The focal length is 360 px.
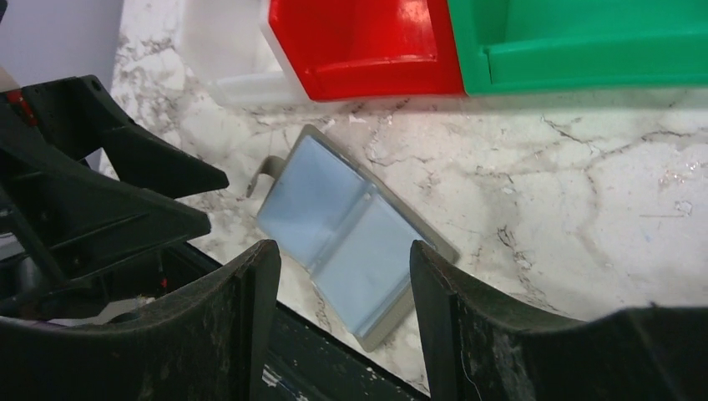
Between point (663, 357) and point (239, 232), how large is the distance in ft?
1.22

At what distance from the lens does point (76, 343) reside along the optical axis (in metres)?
0.04

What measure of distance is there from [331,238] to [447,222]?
9.3 cm

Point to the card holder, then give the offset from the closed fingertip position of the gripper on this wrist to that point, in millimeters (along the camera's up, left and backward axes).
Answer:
(350, 234), offset (-5, -1, -128)

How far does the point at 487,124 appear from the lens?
9.12 inches

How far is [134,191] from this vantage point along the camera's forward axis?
0.21m

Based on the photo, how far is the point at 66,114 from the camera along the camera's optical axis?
23.3 centimetres

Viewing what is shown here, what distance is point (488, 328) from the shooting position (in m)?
0.06

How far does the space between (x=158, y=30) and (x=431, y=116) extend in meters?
0.43

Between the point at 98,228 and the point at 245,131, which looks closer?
the point at 98,228

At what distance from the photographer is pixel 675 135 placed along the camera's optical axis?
178mm

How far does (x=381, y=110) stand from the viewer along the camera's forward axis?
10.92 inches

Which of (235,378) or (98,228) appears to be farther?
(98,228)

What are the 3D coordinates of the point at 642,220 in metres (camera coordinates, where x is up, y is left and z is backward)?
(-0.009, -0.148, -0.185)

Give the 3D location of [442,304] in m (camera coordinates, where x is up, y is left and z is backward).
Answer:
(-0.026, -0.022, -0.093)

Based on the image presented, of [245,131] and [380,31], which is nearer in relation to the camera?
[380,31]

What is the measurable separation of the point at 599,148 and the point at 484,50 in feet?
0.27

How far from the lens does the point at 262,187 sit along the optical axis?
0.35 metres
